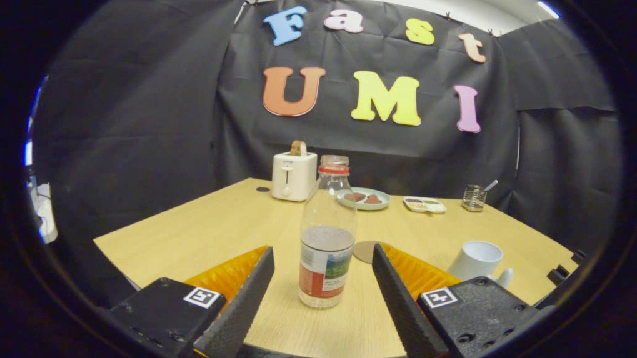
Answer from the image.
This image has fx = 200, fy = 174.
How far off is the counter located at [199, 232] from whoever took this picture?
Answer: 36.0 cm.
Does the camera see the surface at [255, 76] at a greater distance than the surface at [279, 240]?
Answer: Yes.
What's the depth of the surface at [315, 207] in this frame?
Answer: 19.1 cm.
